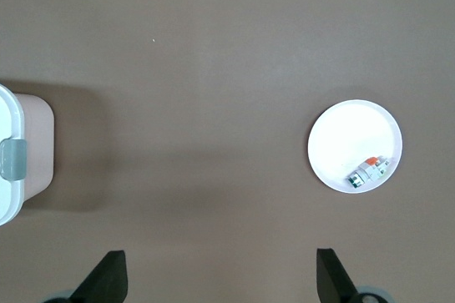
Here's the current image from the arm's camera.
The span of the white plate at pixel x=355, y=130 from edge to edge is 18.6 cm.
